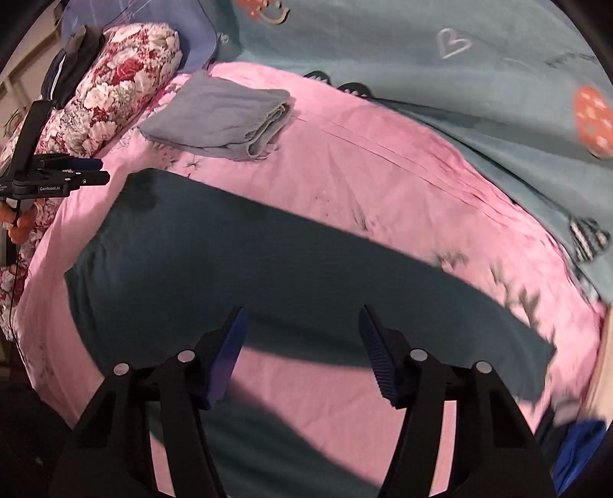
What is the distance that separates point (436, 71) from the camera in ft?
0.667

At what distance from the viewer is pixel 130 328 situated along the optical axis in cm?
21.8

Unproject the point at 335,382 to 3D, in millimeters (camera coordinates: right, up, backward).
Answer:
(32, -131, -208)

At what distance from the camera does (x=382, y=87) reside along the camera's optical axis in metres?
0.268

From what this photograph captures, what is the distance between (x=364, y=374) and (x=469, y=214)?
246mm

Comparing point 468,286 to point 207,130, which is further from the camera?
point 207,130

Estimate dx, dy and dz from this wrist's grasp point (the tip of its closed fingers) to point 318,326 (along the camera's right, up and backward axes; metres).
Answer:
(0.014, -0.038, -0.098)

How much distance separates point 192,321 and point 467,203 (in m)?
0.378

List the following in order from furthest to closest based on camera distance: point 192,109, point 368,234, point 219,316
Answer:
point 192,109 > point 368,234 > point 219,316

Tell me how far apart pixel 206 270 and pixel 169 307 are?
0.063 meters

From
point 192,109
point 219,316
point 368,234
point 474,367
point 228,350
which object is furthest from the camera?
point 192,109

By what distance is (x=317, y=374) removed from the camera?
8.33 inches

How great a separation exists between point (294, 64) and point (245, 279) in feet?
1.266

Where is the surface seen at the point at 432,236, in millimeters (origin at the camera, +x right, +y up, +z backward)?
(158, 18, -257)

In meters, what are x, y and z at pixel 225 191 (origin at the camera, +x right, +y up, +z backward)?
(-0.100, 0.077, -0.286)

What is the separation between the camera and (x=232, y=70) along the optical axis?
0.346 m

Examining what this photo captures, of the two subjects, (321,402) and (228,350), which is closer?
(228,350)

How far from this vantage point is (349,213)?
271mm

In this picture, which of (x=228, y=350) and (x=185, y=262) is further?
(x=185, y=262)

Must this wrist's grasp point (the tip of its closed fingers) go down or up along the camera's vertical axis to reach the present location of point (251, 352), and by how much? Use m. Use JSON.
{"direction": "down", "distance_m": 0.066}

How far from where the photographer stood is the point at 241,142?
11.49 inches

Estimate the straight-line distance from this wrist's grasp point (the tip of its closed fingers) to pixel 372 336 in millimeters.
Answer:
45

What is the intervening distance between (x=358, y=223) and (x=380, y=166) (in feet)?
0.307

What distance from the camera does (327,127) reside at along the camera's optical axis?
31.2cm

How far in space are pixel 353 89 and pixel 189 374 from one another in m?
0.393

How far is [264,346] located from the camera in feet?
0.724

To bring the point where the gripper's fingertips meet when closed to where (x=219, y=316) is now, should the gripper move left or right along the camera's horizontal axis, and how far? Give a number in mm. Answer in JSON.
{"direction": "left", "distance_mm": 89}
